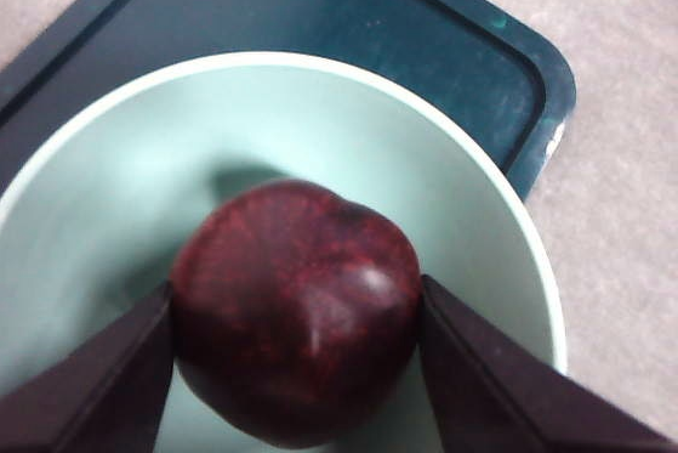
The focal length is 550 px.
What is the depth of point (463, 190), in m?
0.13
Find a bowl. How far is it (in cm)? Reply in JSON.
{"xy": [86, 231], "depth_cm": 13.7}
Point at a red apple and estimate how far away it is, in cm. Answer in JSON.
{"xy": [296, 282], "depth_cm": 10.4}
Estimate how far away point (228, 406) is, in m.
0.11
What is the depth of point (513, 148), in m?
0.19
